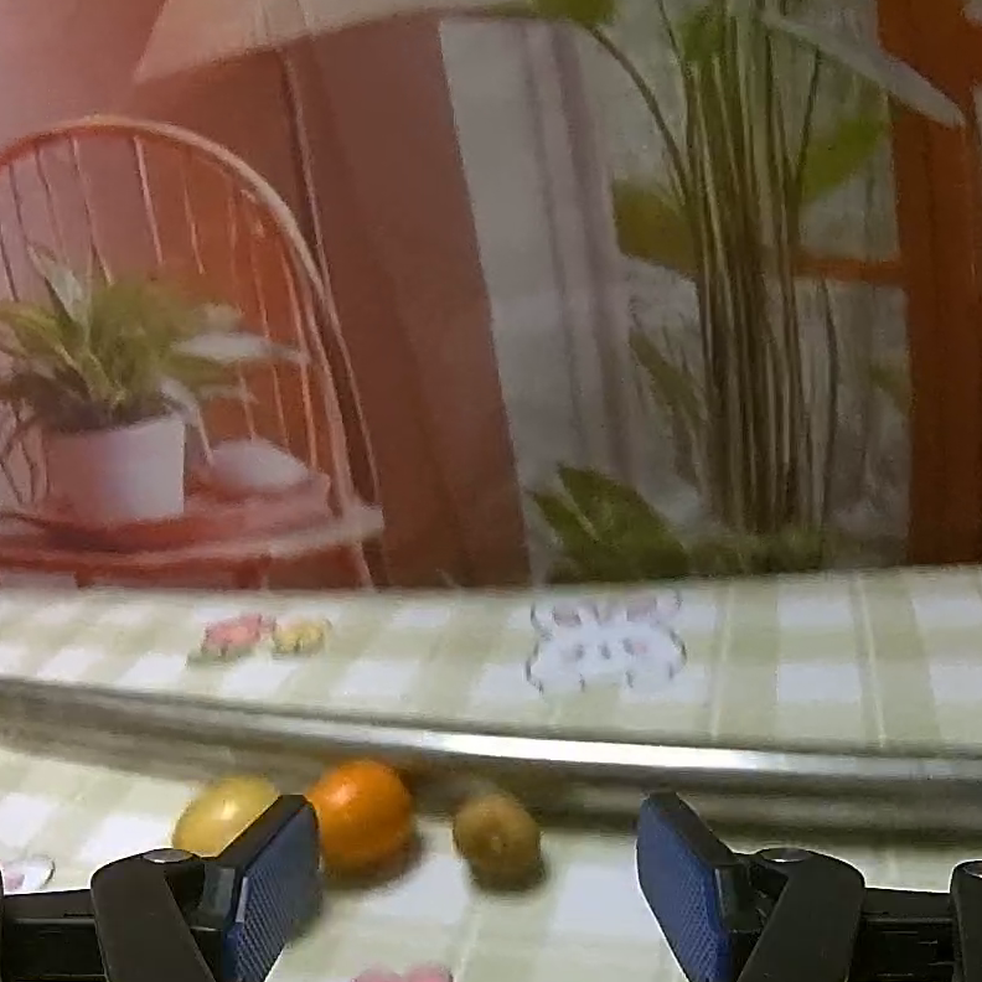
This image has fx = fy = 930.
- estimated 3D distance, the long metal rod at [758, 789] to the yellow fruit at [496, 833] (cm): 8.5
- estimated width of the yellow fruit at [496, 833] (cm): 2.5
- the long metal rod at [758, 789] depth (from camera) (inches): 11.1
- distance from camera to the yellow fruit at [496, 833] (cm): 28.6
